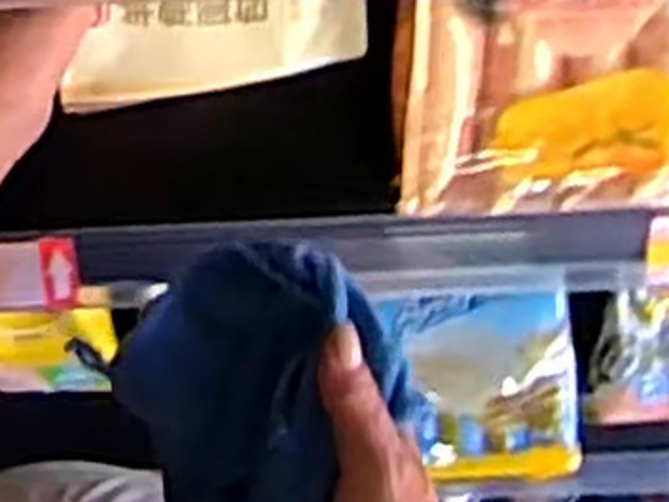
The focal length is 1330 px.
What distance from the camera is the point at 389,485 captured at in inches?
19.42

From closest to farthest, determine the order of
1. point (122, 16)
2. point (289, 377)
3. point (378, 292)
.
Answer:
point (289, 377)
point (122, 16)
point (378, 292)

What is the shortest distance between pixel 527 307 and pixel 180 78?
578mm

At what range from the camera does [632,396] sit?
116.2 cm

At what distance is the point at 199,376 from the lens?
542 mm

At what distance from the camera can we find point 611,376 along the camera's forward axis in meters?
1.165

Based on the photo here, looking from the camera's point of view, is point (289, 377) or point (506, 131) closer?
point (289, 377)

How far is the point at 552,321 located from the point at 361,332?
24.14 inches

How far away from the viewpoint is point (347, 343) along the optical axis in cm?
51.1

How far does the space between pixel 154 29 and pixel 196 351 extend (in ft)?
0.475

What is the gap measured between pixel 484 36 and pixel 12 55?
0.195 m

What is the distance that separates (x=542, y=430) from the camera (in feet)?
3.692

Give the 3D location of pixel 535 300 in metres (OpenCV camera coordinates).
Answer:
(0.164, 0.041, 1.112)

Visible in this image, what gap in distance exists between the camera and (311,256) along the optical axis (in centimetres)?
53.5

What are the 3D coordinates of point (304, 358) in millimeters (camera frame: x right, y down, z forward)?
(-12, 42, 513)

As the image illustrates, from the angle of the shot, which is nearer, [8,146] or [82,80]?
[8,146]

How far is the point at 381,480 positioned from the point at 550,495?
2.926 feet

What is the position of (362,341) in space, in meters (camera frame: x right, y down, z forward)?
(0.011, 0.036, 0.524)

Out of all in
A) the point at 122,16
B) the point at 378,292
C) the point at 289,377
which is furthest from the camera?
the point at 378,292

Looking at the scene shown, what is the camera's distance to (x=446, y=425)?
111.4 cm

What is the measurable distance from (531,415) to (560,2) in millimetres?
633

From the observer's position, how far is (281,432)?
510 millimetres

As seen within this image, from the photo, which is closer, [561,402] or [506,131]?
[506,131]
